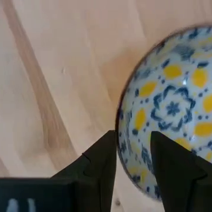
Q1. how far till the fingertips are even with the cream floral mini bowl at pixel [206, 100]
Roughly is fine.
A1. 6 centimeters

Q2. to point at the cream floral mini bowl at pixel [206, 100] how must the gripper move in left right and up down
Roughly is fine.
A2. Right by 6 centimeters, up by 1 centimeter

